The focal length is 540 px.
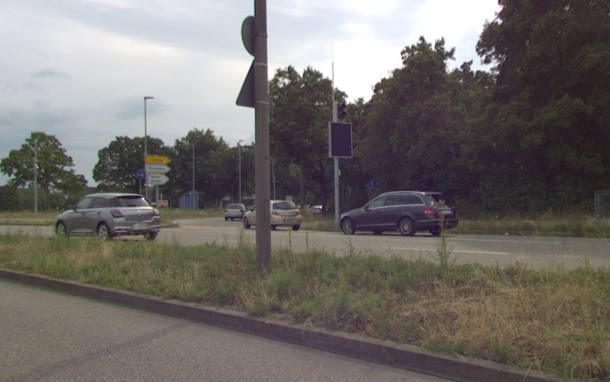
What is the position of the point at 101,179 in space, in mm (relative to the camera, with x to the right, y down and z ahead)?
(-28745, -1537, 78008)

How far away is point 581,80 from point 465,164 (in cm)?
724

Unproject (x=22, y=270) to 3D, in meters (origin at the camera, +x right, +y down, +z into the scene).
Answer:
(-5.60, 1.53, 10.99)

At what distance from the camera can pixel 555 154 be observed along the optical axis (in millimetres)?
21855

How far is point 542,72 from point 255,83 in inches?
678

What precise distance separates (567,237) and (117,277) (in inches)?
556

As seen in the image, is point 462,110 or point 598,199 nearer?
point 598,199

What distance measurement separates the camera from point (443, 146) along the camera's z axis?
26.9m

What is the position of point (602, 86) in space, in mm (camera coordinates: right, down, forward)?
(12386, -4240, 22284)

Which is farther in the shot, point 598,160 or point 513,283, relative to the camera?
point 598,160

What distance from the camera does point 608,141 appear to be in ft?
81.5

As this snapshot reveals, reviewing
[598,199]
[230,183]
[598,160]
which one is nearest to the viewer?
[598,160]

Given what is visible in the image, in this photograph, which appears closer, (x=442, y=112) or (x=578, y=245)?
(x=578, y=245)

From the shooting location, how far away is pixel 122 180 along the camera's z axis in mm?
76217

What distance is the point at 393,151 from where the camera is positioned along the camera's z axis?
30759 millimetres

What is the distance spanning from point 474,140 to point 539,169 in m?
3.45

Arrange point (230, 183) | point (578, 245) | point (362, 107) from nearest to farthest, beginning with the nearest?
point (578, 245)
point (362, 107)
point (230, 183)

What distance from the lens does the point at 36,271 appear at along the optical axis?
1046 centimetres

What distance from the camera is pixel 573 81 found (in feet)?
68.9

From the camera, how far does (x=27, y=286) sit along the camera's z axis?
9850mm

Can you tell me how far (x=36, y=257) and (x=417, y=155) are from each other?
19937 mm

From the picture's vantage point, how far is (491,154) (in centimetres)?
2497

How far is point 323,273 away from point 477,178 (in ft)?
68.7
